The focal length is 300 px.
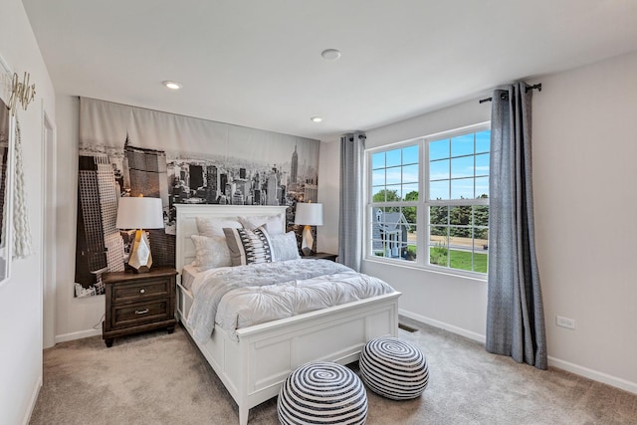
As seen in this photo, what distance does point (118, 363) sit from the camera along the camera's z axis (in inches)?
99.4

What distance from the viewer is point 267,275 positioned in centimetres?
266

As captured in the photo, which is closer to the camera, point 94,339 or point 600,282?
point 600,282

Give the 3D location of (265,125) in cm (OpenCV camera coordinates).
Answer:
(-72, -117, 405)

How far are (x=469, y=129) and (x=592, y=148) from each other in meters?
1.09

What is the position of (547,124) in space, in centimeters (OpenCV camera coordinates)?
(197, -75, 257)

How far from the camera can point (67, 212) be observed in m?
3.00

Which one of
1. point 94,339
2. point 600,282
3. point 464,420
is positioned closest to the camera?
point 464,420

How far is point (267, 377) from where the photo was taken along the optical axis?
1973mm

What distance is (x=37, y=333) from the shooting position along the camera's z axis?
2.14 meters

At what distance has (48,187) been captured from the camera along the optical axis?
2855mm

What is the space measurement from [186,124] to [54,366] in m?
2.68

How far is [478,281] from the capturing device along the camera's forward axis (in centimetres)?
307

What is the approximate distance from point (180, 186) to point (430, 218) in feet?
9.94

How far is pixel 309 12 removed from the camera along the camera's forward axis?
5.67 feet

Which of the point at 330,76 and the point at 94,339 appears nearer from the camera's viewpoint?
the point at 330,76

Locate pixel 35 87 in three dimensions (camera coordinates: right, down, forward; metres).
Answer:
(-1.88, -0.83, 1.98)

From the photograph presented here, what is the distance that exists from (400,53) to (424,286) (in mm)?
2551

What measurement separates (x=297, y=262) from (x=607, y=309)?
2.65 metres

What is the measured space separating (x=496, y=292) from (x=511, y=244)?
467 mm

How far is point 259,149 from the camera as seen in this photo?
166 inches

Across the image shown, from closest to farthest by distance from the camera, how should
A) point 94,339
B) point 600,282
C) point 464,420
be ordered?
point 464,420 < point 600,282 < point 94,339

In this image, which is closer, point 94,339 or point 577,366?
point 577,366
